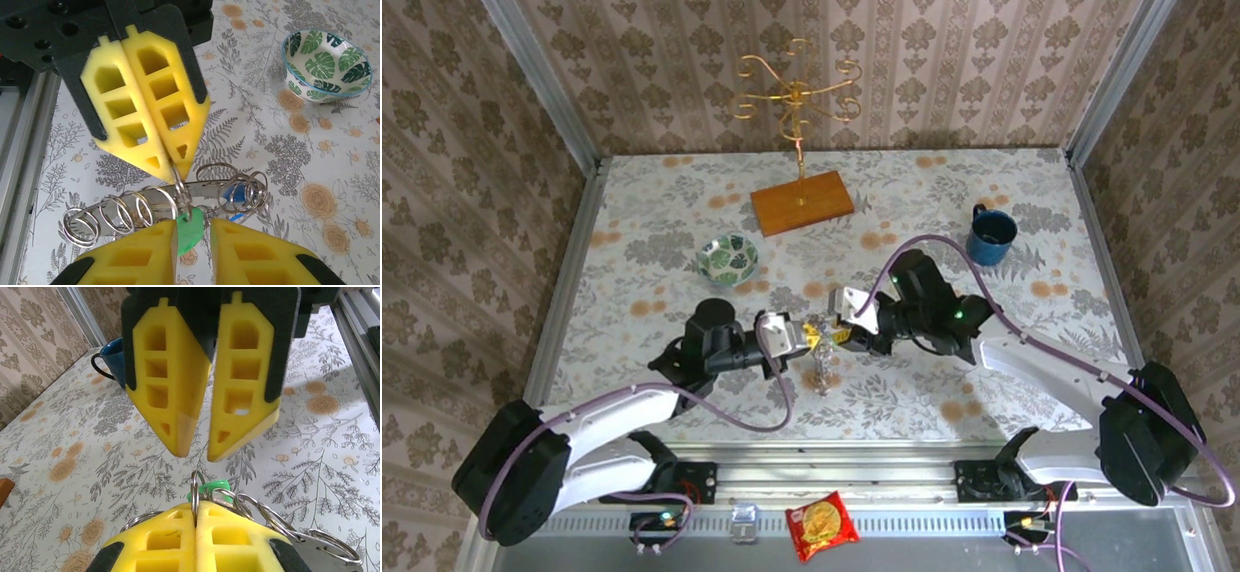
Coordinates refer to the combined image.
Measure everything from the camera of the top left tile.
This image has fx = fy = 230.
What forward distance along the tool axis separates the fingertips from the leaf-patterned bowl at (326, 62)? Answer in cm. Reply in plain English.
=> Only counting the approach direction, the leaf-patterned bowl at (326, 62) is forward of the fingertip plane by 29.6 cm.
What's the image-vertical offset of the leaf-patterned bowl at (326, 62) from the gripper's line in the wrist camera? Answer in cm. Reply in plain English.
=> In the wrist camera image, the vertical offset of the leaf-patterned bowl at (326, 62) from the gripper's pointing line is 3.4 cm up.
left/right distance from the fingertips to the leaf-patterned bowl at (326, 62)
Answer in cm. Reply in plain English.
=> Centering the tool tip on the leaf-patterned bowl at (326, 62) calls for a sideways translation of 20.6 cm to the right.
